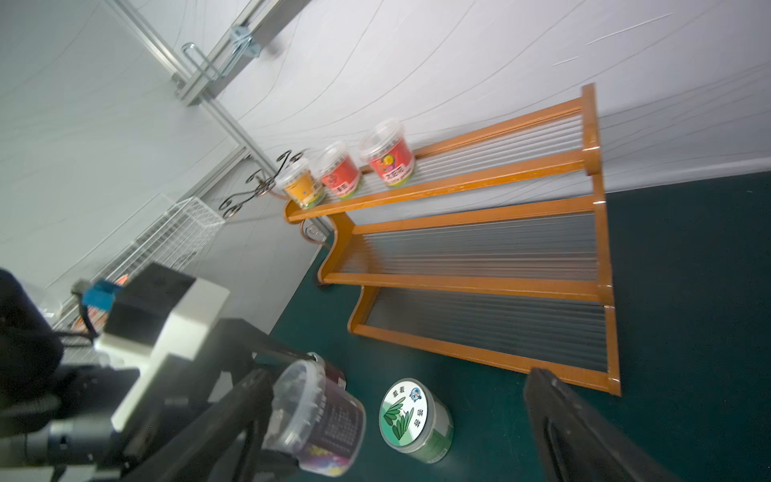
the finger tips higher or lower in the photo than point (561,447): Higher
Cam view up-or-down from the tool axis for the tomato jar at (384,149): Up
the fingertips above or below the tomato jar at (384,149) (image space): Below
